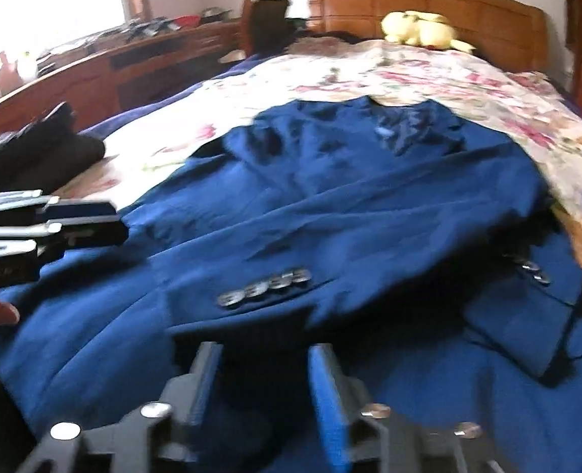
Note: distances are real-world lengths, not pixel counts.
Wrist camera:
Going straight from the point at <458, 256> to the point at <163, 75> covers 1505 millimeters.
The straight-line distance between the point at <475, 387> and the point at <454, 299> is 72 millimeters.
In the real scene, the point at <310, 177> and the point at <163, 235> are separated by 166 millimeters, point to point.
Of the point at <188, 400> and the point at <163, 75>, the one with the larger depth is the point at <163, 75>.
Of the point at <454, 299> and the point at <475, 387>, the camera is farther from the point at <454, 299>.
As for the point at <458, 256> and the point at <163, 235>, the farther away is the point at <163, 235>.
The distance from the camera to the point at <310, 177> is 339 millimeters.
